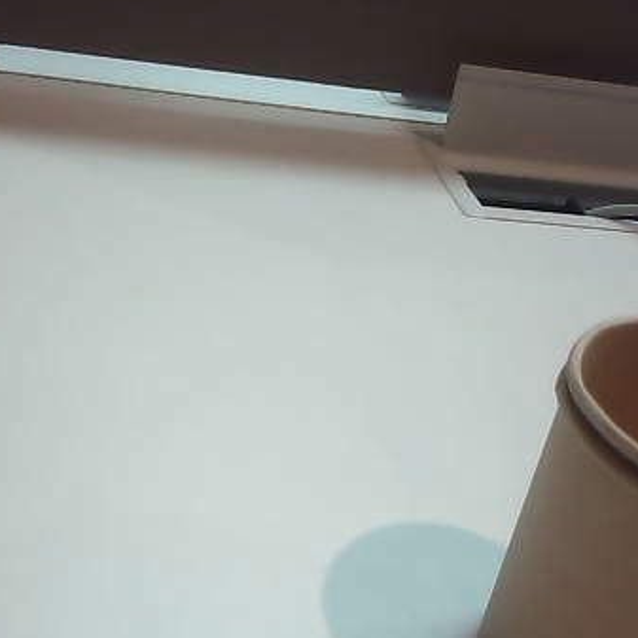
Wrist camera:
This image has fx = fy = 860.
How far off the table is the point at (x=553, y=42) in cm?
Its height is 7.0 cm.
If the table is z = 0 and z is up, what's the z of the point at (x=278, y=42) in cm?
Its height is 4.7 cm.
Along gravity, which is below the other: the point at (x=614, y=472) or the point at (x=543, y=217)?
The point at (x=543, y=217) is lower.
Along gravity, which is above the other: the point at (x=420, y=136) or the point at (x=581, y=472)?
It's the point at (x=581, y=472).
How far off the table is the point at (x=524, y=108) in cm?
Its height is 3.5 cm.
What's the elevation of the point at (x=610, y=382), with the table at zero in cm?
Its height is 8.5 cm.
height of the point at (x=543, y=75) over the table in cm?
Its height is 5.6 cm.
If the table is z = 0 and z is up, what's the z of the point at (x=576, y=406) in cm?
It's 9.6 cm up.
